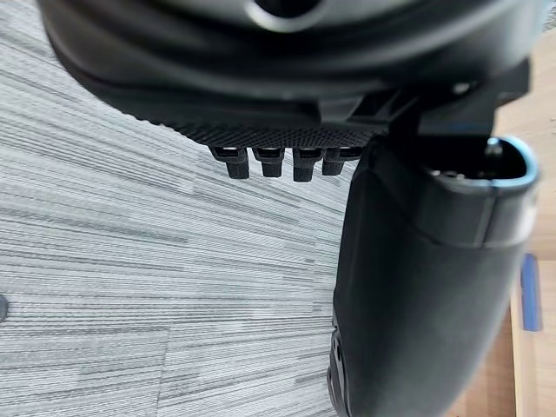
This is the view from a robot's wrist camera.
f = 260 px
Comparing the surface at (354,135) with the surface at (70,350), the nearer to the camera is the surface at (354,135).
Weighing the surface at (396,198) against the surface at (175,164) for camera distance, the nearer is the surface at (396,198).
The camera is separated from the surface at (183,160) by 70 cm.
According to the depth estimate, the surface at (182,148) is 71 cm from the camera.
